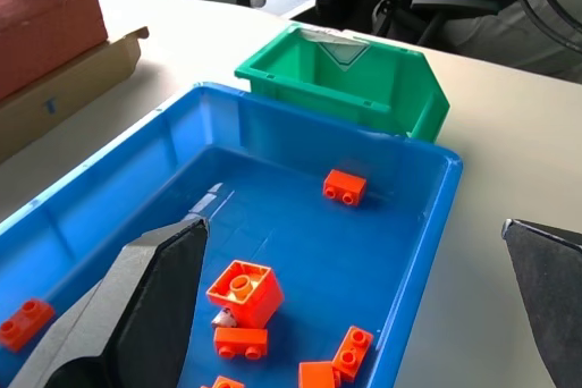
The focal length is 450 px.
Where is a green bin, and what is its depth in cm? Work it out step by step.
Position in the image: (338, 78)
Edges: (257, 52), (448, 105)
Apparent span = sqrt((448 - 257)^2 + (105 - 52)^2) = 198 px
Actual span ≈ 18.3 cm
Distance = focal length * actual span / apparent span = 450 * 18.3 / 198 = 41.6 cm
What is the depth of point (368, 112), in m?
0.339
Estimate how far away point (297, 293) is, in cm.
29.2
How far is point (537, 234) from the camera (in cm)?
8.6
